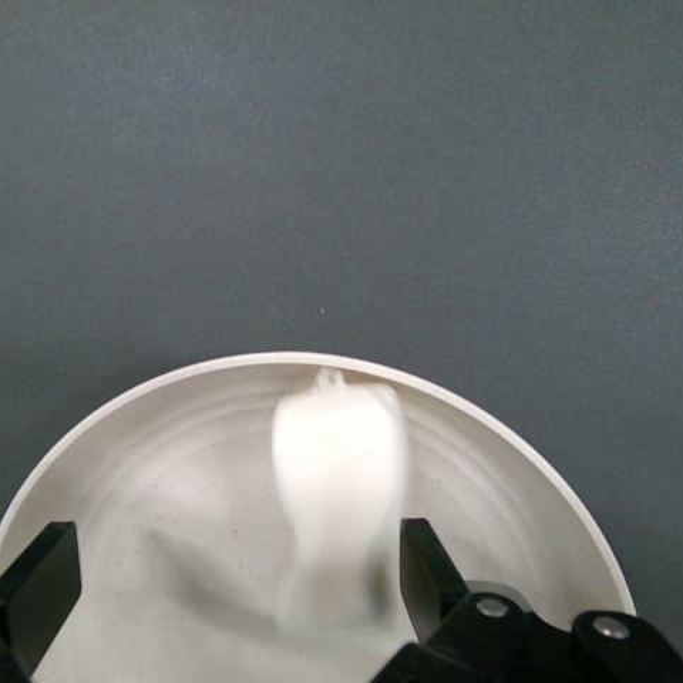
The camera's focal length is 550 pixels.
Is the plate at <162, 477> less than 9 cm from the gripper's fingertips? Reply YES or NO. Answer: YES.
